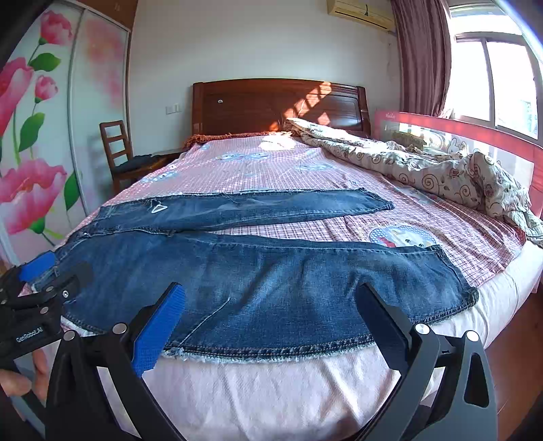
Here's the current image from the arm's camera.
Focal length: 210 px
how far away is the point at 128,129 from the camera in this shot 1.680 m.
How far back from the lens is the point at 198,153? 1.159 m.
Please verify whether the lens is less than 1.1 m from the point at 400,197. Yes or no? Yes.
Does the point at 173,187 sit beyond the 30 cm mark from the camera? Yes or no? Yes.
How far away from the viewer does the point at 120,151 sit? 1.390 m.
